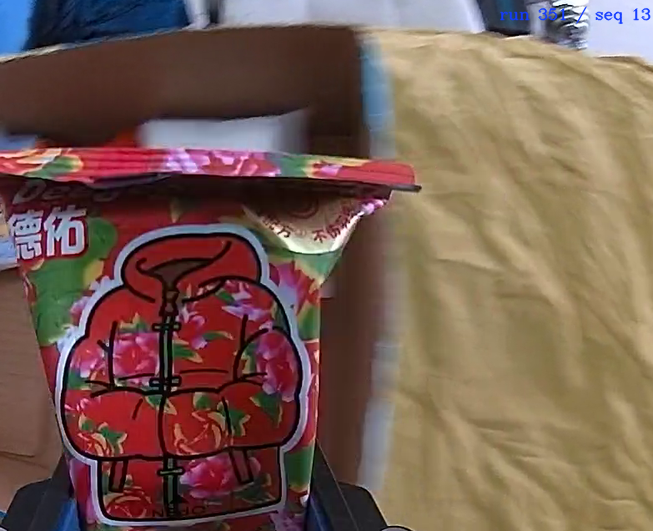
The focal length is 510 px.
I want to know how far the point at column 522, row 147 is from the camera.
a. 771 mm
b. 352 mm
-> b
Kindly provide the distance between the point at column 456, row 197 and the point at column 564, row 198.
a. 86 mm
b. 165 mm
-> a
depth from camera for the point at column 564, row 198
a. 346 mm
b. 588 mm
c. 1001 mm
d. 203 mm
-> a
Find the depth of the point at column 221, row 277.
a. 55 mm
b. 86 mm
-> b
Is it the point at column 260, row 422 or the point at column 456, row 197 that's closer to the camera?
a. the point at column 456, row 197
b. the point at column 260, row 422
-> b
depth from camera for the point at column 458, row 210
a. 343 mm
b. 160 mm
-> a
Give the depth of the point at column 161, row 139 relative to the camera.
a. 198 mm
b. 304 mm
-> b
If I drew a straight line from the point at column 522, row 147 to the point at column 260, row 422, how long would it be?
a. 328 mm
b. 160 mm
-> a
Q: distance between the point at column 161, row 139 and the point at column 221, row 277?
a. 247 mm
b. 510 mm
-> a
